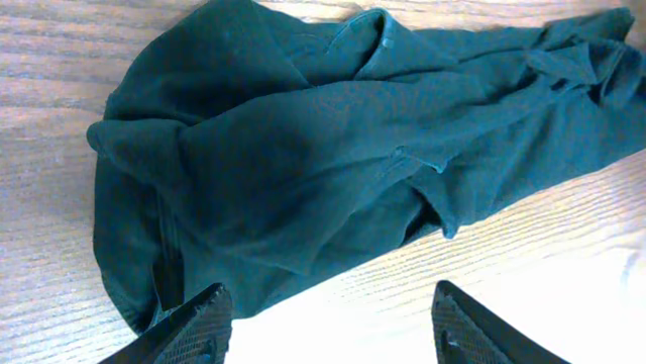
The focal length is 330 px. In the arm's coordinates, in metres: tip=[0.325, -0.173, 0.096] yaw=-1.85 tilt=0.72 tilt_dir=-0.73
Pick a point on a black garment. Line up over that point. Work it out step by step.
Black garment: at (301, 142)
Spot straight below the gripper: (264, 272)
Gap right in the picture ≈ 0.011 m
Gap up in the picture ≈ 0.067 m
Picture right, in the arm's axes = (cos(yaw), sin(yaw)) = (cos(-1.85), sin(-1.85)) = (-0.276, -0.961)
Picture up, in the arm's axes = (-sin(yaw), cos(yaw)) = (0.961, -0.276)
Move = gap right × picture right + gap up × picture up = 0.011 × (-0.276, -0.961) + 0.067 × (0.961, -0.276) = (0.061, -0.029) m
Target = tip + move = (0.325, -0.173) + (0.061, -0.029) = (0.386, -0.202) m
Distance to move = √(0.061² + (-0.029)²) = 0.068 m
Lined up before the move (within 0.02 m)? 0.068 ≥ 0.02, so no
